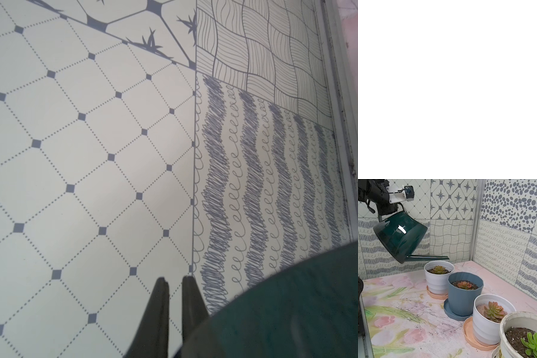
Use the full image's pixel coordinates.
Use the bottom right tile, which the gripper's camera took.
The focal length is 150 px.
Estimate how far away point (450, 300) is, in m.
0.562
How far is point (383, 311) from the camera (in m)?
0.567
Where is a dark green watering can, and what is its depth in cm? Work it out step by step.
Position in the image: (399, 233)
Edge pixels: (389, 253), (426, 226)
Size in pixels = √((426 − 389)² + (253 − 226)²) = 46 px
Actual size ≈ 16.9 cm
Depth = focal length × actual size ÷ size in pixels = 150 × 16.9 ÷ 46 = 55.1 cm
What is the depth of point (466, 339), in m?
0.489
